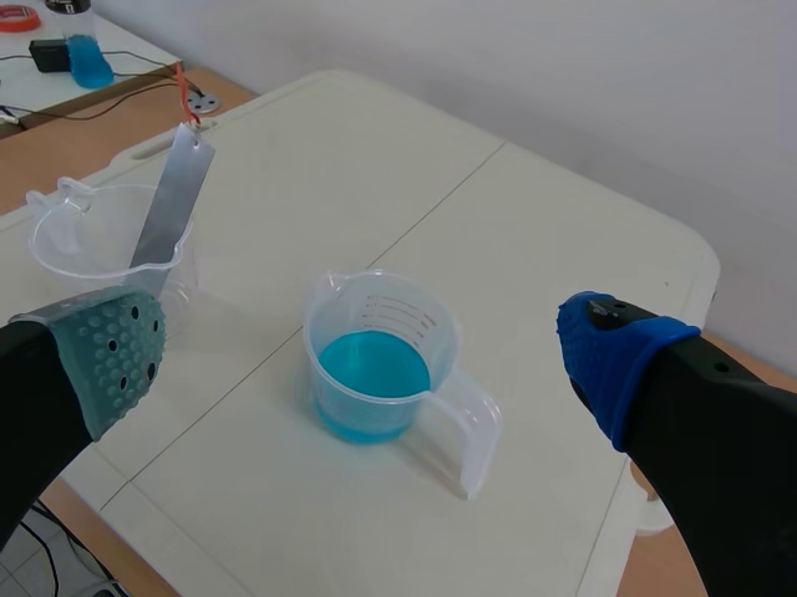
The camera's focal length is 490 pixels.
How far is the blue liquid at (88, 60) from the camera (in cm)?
87.3
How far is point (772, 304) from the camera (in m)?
0.668
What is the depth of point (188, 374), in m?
0.338
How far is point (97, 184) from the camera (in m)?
0.442
